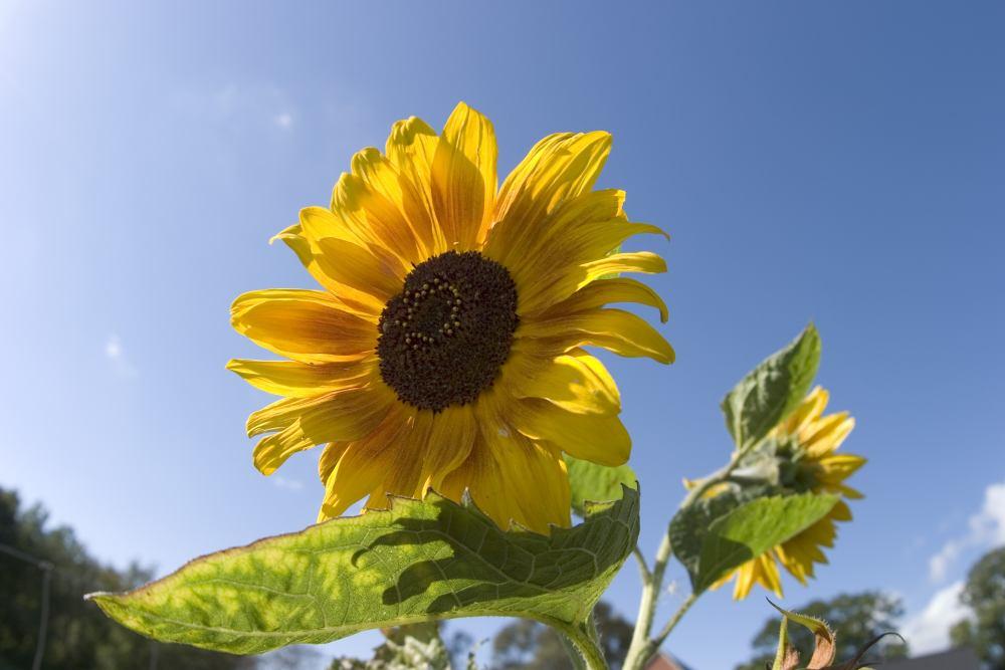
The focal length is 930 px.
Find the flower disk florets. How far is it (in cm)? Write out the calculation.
Location: (447, 329)
Endpoints: (407, 402), (487, 259)
Size in the image = sqrt((487 - 407)^2 + (402 - 259)^2) = 164 px
Real size: about 5.7 cm
Distance = focal length * real size / size in the image = 930 * 5.7 / 164 = 32.3 cm
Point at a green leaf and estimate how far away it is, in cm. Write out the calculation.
Location: (386, 577)
Endpoints: (88, 597), (631, 548)
Size in the image = sqrt((631 - 88)^2 + (597 - 548)^2) = 545 px
Real size: about 13.7 cm
Distance = focal length * real size / size in the image = 930 * 13.7 / 545 = 23.4 cm
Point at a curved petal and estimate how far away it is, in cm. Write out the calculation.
Location: (601, 333)
Endpoints: (521, 323), (671, 348)
Size in the image = sqrt((671 - 521)^2 + (348 - 323)^2) = 152 px
Real size: about 4.7 cm
Distance = focal length * real size / size in the image = 930 * 4.7 / 152 = 28.8 cm
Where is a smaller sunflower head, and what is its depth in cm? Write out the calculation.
Location: (802, 473)
Endpoints: (774, 592), (826, 393)
Size in the image = sqrt((826 - 774)^2 + (592 - 393)^2) = 206 px
Real size: about 12.4 cm
Distance = focal length * real size / size in the image = 930 * 12.4 / 206 = 56.0 cm
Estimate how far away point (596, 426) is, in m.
0.28
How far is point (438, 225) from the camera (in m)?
0.34
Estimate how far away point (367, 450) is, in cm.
31.9
